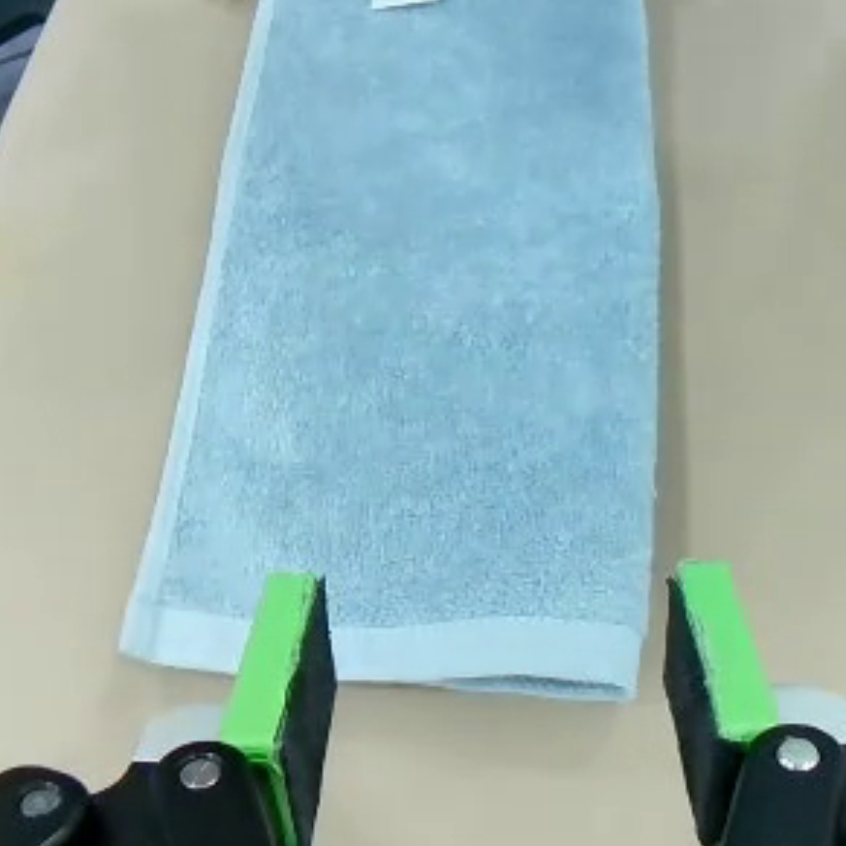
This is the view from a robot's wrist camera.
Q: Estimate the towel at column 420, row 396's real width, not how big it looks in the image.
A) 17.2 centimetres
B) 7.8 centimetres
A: A) 17.2 centimetres
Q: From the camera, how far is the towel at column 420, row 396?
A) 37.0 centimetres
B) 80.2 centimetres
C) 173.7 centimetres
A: A) 37.0 centimetres
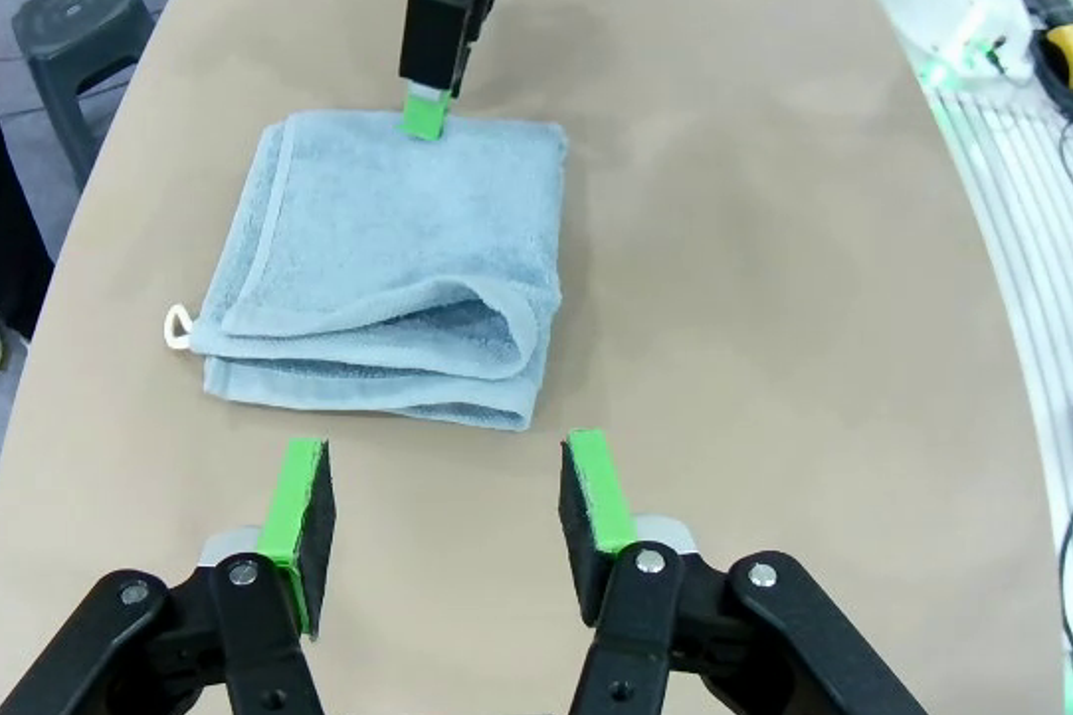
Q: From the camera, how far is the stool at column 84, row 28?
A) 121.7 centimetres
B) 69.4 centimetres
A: A) 121.7 centimetres
